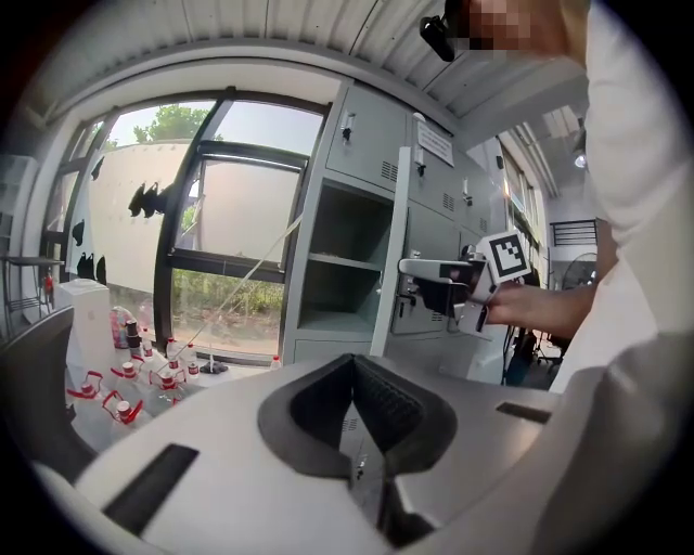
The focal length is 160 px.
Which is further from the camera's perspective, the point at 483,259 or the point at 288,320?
the point at 288,320

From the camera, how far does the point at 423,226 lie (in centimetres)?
53.2

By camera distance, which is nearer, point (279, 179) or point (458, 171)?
point (458, 171)

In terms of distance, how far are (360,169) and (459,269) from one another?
414 mm

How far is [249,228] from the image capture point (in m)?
1.026

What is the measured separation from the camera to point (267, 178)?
1.032 m

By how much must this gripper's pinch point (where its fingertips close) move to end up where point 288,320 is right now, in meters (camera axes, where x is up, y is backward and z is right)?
(-0.061, -0.292, -0.164)

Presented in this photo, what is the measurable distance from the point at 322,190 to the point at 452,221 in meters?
0.521

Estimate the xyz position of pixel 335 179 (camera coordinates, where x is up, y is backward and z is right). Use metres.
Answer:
(0.275, -0.424, -0.040)

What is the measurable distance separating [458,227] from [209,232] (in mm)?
1476

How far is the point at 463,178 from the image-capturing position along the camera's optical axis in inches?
24.44

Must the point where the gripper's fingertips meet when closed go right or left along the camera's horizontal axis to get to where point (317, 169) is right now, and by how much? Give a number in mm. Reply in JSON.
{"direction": "left", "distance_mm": 98}

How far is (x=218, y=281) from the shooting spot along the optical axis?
37.22 inches

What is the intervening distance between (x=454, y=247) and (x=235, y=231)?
4.266 feet

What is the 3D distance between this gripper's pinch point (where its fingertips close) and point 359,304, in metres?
0.597

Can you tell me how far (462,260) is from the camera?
22.0 centimetres

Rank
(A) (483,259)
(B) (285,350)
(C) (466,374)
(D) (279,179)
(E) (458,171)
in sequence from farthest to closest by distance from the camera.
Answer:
(D) (279,179)
(C) (466,374)
(E) (458,171)
(B) (285,350)
(A) (483,259)

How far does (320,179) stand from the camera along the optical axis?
409 mm

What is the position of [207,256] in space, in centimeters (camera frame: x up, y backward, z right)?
(13.1, -87.9, -93.4)

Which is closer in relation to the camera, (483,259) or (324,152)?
(483,259)

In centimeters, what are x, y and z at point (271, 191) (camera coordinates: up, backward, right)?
(62.1, -105.3, -56.8)

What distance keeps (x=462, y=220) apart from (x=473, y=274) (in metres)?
0.573

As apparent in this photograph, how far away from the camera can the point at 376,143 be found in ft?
1.515

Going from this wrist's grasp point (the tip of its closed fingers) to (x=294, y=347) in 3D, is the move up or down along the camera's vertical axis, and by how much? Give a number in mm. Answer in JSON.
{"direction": "down", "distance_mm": 138}

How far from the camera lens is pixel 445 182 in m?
0.574

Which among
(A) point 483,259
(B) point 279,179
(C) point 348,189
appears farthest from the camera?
(B) point 279,179

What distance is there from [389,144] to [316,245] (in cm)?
51.9
